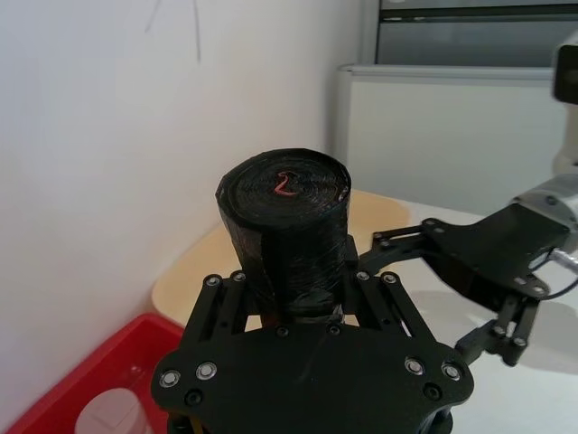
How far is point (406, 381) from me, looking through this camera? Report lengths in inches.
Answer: 4.1 inches or so.
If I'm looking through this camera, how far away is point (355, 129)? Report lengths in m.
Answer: I'd say 0.893 metres.
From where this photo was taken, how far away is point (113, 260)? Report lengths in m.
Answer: I'd estimate 0.383 metres.
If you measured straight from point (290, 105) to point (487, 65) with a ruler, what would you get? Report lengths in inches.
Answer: ~24.6 inches
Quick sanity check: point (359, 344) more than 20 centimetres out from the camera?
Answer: nope
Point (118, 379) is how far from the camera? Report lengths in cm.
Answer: Around 38.9 centimetres.
